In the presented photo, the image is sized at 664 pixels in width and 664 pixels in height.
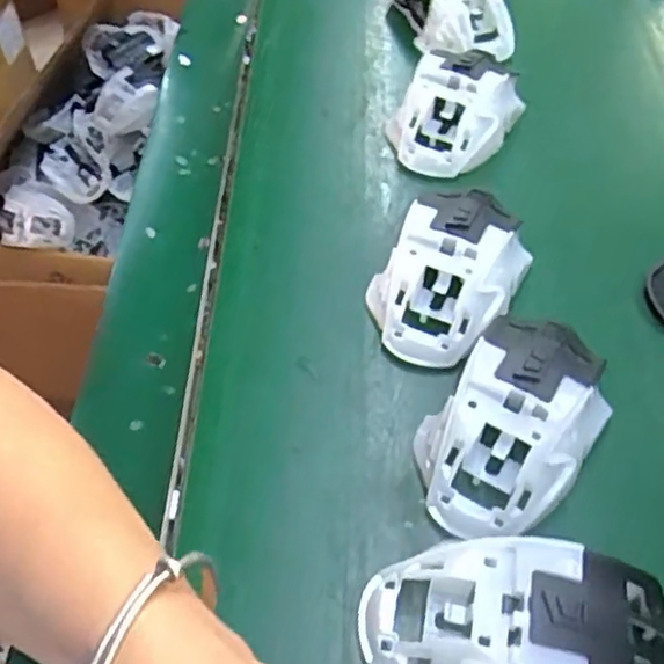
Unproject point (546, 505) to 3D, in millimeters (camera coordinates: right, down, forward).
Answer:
(88, 71, 315)

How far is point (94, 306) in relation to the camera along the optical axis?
85.2cm

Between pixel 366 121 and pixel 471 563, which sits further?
pixel 366 121

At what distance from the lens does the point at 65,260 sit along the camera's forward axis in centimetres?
89.5

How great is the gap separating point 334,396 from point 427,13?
0.318m

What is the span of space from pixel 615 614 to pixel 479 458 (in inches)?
3.14

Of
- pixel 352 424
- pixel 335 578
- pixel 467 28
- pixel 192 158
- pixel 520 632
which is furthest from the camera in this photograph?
pixel 467 28

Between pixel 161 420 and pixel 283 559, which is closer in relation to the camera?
pixel 283 559

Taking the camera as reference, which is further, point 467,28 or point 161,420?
point 467,28

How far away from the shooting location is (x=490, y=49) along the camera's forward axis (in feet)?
1.746

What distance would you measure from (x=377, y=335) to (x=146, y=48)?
0.753 meters

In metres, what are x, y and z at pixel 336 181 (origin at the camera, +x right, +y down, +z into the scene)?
(0.003, -0.090, 0.462)

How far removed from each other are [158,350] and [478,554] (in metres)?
0.183

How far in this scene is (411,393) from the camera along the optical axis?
362mm

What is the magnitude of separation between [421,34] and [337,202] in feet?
0.559

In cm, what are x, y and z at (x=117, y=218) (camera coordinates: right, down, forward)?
(-26.3, -13.9, 95.5)

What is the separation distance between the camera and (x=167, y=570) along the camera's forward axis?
0.705 ft

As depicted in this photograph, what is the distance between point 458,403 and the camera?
1.071 feet

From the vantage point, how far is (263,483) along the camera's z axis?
34.4 centimetres

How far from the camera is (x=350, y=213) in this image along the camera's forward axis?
448 mm

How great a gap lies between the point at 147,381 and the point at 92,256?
567mm

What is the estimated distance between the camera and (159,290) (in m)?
0.404

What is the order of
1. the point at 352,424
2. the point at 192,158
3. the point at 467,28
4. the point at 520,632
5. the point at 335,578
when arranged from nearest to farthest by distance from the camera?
the point at 520,632 < the point at 335,578 < the point at 352,424 < the point at 192,158 < the point at 467,28
